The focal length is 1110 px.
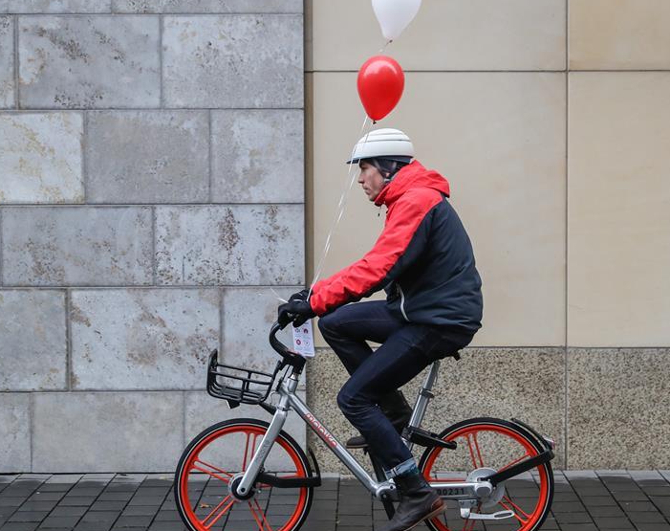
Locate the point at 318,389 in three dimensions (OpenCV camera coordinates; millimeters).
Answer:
(-104, 792, 7073)

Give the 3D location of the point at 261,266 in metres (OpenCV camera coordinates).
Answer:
(-0.46, 0.01, 7.00)

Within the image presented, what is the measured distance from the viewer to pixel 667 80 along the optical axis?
6949mm

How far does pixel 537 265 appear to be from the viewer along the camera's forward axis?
7.03 meters

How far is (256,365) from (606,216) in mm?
2402

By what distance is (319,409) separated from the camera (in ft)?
23.3

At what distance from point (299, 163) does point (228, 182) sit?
462 millimetres

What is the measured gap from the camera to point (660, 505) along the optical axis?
6242mm

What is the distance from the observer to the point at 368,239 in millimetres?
7040

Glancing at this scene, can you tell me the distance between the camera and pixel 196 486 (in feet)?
18.2

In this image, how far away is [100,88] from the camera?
7017 millimetres

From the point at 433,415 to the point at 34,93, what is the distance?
3.23 meters

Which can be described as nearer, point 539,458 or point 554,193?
point 539,458

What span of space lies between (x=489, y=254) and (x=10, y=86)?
10.5 ft

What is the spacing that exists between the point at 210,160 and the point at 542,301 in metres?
2.28

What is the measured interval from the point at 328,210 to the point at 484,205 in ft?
3.23

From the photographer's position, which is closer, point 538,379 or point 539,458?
point 539,458

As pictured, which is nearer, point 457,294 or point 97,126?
point 457,294

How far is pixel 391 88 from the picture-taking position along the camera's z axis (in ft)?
20.6

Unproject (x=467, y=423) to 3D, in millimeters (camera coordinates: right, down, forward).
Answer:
(646, 767, 5378)

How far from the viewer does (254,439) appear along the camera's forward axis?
17.9 feet
